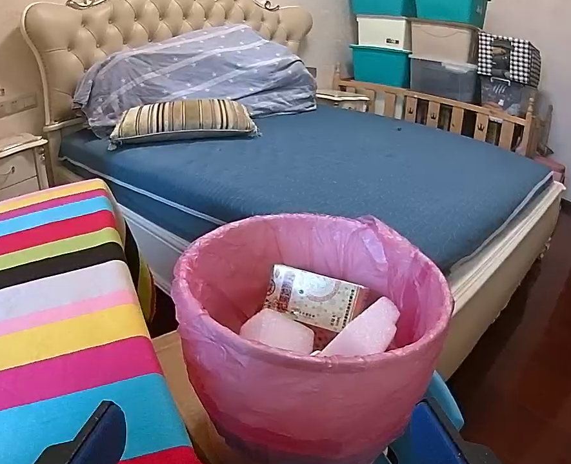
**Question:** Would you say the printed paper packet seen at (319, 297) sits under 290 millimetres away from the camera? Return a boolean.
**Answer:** false

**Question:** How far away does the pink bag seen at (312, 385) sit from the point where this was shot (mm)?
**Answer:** Along the camera's viewing axis, the pink bag seen at (312, 385) is 225 millimetres out.

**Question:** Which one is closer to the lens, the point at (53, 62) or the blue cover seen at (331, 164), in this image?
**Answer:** Looking at the point at (53, 62) and the blue cover seen at (331, 164), the camera sits closer to the blue cover seen at (331, 164).

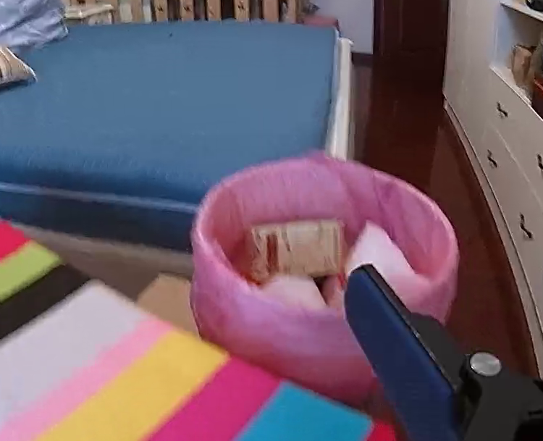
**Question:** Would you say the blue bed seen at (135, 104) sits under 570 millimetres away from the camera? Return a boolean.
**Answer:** false

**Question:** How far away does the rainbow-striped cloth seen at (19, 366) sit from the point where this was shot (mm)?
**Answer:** Along the camera's viewing axis, the rainbow-striped cloth seen at (19, 366) is 249 millimetres out.

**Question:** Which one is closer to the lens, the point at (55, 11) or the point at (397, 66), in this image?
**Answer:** Looking at the point at (55, 11) and the point at (397, 66), the camera sits closer to the point at (55, 11).

